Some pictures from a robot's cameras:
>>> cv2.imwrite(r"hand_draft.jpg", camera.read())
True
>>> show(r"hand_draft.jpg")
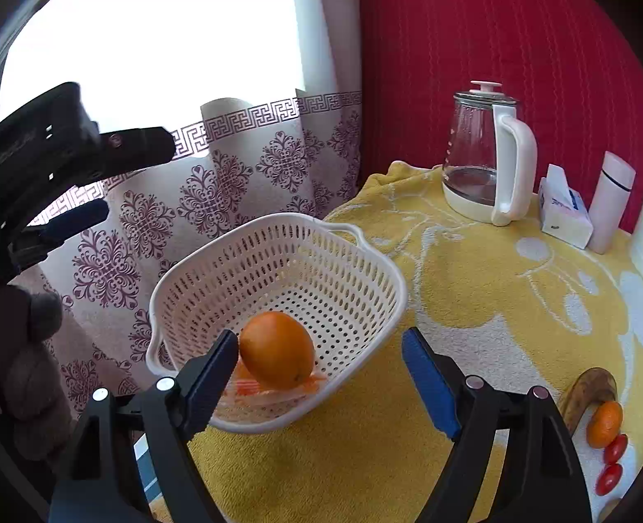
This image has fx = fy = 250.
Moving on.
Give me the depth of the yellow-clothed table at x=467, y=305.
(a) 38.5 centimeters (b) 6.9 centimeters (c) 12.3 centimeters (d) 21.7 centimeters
d
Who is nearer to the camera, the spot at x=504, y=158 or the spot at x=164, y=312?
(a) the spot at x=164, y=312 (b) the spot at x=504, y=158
a
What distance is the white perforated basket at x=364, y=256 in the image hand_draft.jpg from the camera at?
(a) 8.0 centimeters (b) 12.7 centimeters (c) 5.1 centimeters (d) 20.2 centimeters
d
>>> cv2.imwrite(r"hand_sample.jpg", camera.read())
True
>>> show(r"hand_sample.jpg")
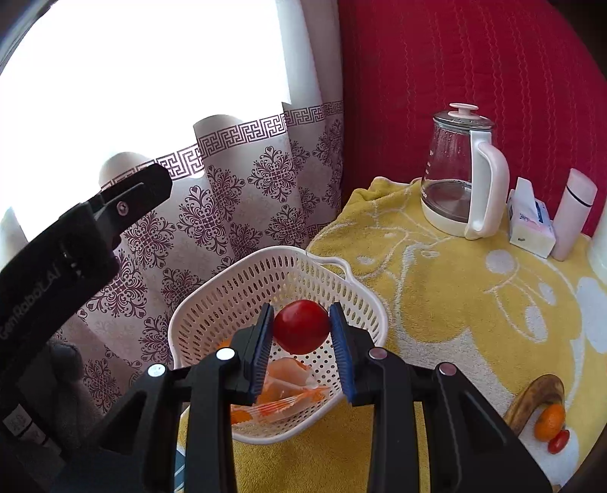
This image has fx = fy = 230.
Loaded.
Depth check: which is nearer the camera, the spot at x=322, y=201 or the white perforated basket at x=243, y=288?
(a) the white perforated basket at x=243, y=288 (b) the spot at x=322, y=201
a
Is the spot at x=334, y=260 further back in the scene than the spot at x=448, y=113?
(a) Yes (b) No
b
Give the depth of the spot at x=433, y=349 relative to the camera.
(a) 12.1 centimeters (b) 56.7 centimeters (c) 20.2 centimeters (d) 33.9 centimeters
c
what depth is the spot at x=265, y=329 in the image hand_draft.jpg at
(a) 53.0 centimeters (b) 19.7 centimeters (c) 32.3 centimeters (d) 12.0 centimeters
d
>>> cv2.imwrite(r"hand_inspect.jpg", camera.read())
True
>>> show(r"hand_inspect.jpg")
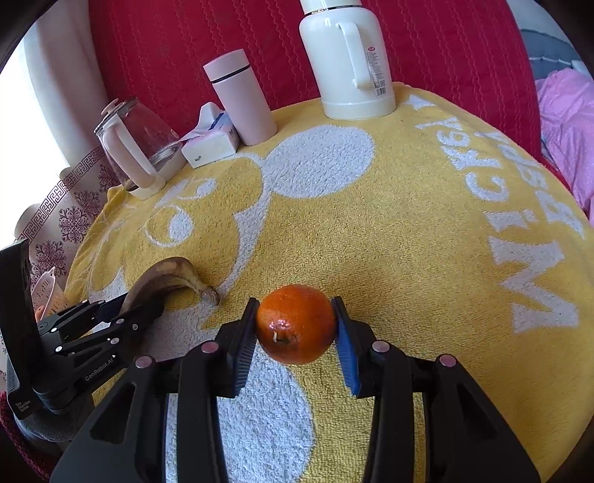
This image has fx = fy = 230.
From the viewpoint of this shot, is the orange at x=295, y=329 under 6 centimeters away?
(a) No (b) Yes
a
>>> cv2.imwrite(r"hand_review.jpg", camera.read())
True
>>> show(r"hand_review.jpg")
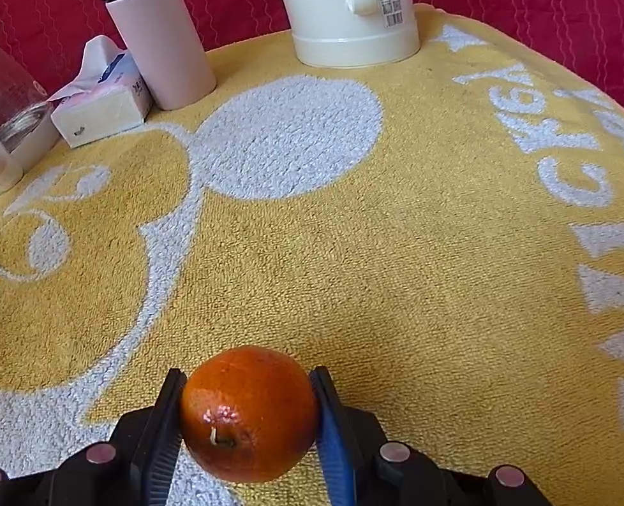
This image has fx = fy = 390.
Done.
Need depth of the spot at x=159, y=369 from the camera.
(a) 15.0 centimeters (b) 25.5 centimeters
a
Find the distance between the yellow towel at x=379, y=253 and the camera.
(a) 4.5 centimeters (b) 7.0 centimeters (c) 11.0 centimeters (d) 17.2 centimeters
d
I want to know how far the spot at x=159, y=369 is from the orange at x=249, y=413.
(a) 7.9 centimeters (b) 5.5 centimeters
a
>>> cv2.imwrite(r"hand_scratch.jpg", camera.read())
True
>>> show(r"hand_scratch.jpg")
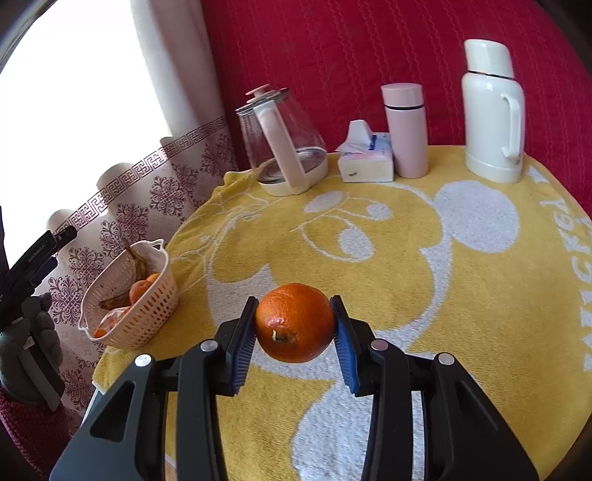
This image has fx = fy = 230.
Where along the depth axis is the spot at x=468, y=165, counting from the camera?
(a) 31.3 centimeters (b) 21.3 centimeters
a
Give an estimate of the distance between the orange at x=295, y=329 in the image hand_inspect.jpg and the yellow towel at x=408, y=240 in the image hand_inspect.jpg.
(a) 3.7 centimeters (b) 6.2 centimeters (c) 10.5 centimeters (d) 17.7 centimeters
c
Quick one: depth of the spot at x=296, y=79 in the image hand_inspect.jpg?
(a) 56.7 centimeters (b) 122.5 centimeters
a
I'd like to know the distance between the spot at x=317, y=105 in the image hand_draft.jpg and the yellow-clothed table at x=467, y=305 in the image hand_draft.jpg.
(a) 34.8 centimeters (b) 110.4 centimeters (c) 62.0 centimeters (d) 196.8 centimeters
c
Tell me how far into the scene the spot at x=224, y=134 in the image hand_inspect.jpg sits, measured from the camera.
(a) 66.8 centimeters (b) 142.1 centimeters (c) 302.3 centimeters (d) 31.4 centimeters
d
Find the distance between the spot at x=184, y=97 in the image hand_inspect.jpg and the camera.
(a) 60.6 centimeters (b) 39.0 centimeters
a
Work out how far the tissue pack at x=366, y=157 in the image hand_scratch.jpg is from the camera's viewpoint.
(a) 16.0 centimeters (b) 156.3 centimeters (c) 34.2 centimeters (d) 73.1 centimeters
c
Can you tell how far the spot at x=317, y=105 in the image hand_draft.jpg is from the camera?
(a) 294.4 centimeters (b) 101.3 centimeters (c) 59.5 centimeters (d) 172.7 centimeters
c
